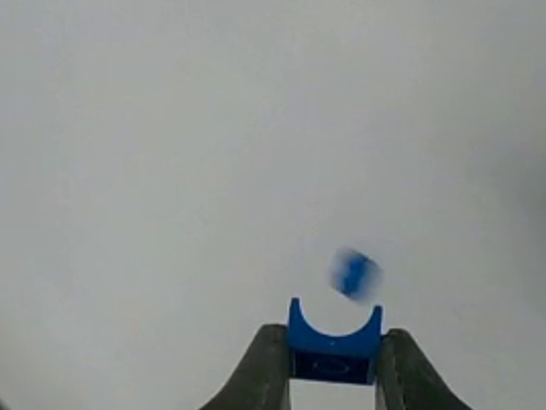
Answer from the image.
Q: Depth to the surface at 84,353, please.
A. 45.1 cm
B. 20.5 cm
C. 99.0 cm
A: A. 45.1 cm
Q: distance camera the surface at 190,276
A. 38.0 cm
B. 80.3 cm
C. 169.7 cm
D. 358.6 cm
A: A. 38.0 cm
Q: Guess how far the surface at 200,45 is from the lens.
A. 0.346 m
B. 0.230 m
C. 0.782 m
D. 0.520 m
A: A. 0.346 m
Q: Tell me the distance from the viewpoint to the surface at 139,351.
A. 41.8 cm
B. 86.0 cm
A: A. 41.8 cm
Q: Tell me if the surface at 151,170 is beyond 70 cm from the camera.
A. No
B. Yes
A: A. No
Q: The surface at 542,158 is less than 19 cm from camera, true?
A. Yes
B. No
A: B. No
